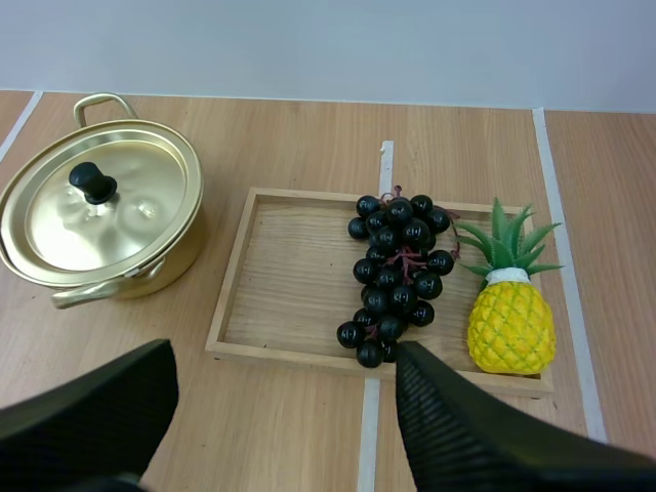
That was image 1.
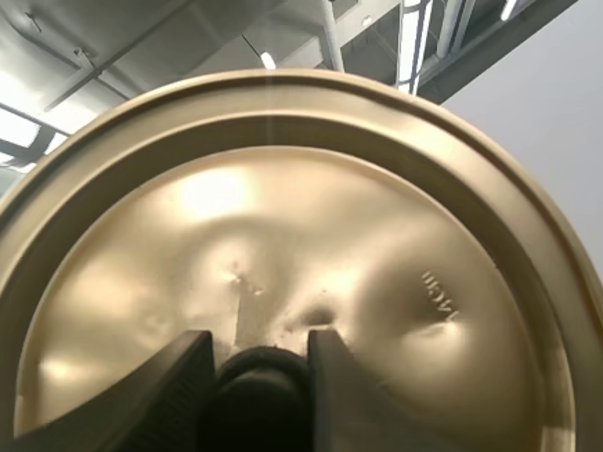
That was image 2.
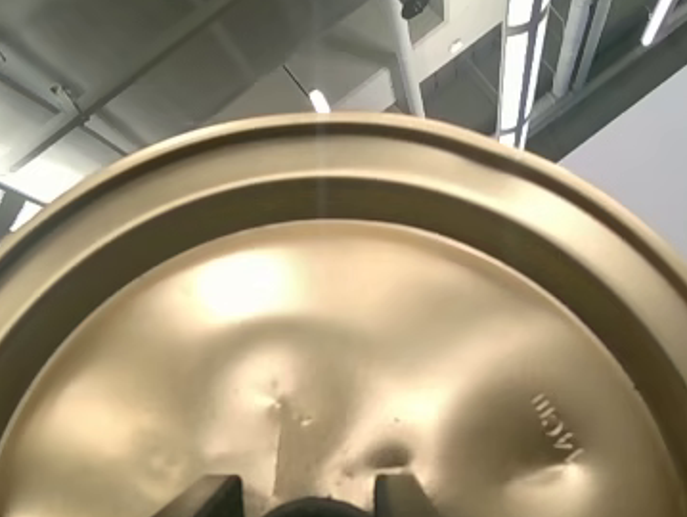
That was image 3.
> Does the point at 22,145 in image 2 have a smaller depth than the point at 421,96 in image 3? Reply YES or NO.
YES
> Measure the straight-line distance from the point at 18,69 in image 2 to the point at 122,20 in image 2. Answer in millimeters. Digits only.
237
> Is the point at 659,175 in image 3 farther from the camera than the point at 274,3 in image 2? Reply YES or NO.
NO
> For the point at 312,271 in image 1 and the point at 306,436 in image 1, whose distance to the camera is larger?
point at 312,271 in image 1
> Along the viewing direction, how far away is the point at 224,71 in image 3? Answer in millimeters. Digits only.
1332
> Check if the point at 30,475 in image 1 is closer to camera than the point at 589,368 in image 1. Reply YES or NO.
YES
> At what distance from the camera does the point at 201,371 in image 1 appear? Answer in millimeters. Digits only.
328
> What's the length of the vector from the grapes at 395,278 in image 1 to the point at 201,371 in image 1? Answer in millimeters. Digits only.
177
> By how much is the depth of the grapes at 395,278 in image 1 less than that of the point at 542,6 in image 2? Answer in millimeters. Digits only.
1761
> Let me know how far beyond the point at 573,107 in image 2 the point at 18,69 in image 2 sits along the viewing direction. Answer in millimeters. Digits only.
797
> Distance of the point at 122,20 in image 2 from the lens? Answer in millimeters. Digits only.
1131
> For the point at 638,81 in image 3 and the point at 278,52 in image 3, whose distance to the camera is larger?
point at 638,81 in image 3
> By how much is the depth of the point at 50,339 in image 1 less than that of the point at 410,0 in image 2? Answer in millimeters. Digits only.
1073
